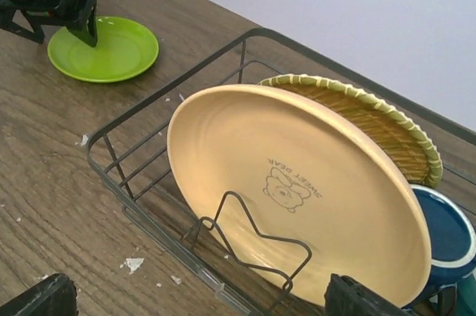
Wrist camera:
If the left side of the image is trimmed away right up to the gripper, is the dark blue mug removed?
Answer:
No
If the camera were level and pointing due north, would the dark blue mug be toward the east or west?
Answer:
East
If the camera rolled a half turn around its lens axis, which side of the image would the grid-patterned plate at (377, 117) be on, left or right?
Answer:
Left
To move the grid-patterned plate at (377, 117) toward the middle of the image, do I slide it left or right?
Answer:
Left
